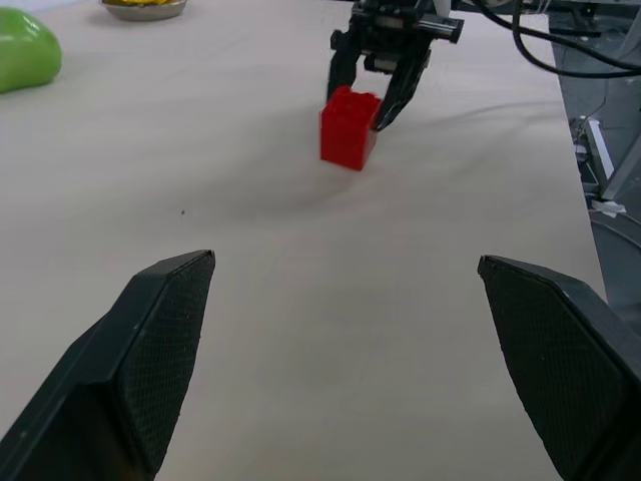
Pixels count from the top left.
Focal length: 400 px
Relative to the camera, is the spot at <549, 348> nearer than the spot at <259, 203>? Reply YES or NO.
YES
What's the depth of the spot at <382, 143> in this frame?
312 mm
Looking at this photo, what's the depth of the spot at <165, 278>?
75 mm
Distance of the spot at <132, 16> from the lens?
611 mm
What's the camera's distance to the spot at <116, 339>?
61 mm
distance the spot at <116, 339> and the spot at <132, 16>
713 mm
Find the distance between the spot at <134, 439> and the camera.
62 mm
